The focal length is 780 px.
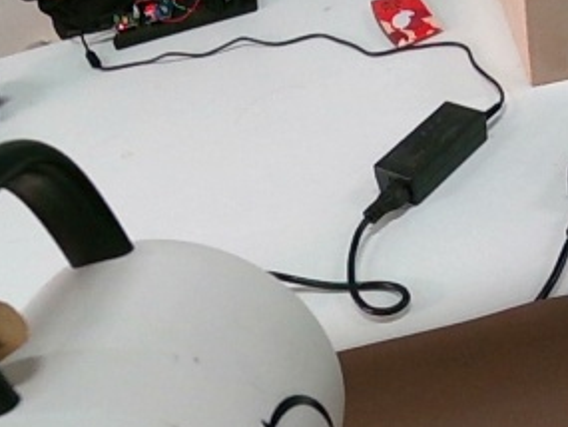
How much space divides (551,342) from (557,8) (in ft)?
1.12

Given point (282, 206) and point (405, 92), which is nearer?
point (282, 206)

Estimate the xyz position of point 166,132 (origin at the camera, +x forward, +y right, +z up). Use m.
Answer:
(0.867, -0.125, 0.085)

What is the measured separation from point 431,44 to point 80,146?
0.40 metres

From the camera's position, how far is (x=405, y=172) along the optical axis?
0.65 meters

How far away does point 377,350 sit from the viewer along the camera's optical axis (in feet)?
1.77

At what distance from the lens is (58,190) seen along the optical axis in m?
0.16

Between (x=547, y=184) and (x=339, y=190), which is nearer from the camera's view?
(x=547, y=184)

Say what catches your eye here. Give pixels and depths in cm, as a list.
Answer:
- cup (114, 412): 12.5 cm

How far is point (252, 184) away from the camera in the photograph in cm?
74.8

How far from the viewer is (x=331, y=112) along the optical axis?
0.81m

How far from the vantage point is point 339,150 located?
29.60 inches

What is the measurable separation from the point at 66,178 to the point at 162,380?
0.05 meters

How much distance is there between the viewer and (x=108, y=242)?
0.568 feet

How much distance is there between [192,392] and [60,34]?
53.67 inches

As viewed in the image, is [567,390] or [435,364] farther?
[435,364]

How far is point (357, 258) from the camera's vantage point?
0.63 meters

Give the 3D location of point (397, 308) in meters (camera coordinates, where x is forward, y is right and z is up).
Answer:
(0.569, 0.085, -0.071)
